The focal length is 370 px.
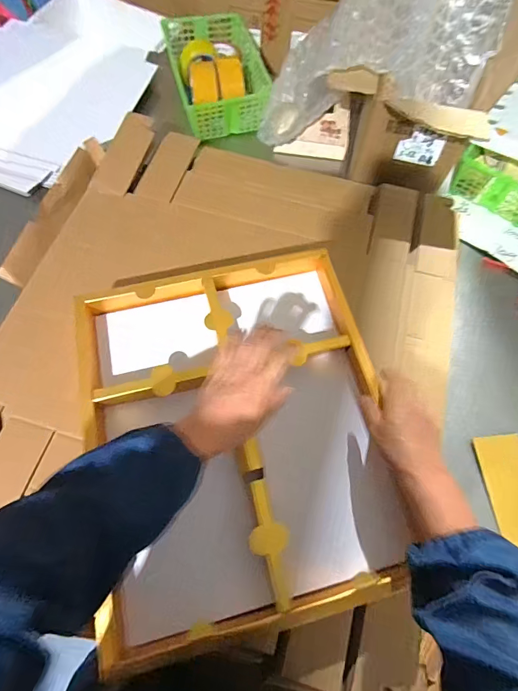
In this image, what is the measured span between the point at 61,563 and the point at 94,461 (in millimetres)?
77

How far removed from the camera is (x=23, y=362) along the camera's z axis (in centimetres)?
56.6

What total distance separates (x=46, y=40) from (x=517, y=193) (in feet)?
4.318

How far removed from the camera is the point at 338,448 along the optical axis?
1.630 ft

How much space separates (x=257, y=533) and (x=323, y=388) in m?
0.201

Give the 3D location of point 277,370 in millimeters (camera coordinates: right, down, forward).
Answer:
(20, 26, 394)

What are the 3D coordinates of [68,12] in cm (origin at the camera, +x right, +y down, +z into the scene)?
(-59.9, -104.8, 115.1)

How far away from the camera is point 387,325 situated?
0.629 meters

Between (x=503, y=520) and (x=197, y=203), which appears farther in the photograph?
(x=197, y=203)

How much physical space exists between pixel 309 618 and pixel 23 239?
2.590 ft

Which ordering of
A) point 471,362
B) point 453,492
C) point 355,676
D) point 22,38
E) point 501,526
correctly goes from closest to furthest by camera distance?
1. point 453,492
2. point 355,676
3. point 501,526
4. point 471,362
5. point 22,38

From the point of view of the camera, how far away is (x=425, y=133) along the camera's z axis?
678 mm

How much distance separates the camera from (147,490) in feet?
1.104

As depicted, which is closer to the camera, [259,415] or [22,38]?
[259,415]

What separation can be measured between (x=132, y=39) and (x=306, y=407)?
1.354 metres

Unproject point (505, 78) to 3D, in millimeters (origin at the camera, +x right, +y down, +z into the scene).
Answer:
(408, -443, 615)

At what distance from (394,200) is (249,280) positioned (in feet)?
1.179

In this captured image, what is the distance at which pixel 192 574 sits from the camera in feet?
1.554

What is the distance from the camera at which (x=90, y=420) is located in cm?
46.7

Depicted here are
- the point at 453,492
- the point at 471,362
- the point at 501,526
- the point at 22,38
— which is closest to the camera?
the point at 453,492

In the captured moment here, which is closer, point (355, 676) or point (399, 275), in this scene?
point (355, 676)

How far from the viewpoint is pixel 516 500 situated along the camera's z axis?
1.981ft

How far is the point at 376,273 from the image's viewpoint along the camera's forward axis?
668 millimetres
